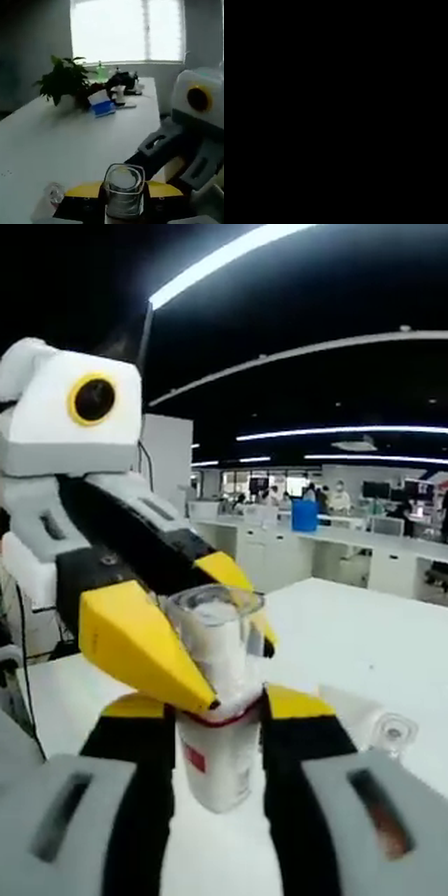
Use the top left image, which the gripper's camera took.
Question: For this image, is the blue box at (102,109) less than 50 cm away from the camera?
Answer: No

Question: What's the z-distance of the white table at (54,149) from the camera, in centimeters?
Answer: 64.0 cm from the camera.

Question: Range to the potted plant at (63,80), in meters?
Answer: 0.928 m from the camera.

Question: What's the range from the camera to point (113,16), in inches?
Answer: About 77.1 in.

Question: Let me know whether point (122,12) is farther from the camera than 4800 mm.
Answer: No

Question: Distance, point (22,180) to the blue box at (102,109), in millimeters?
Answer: Estimated: 581 mm.

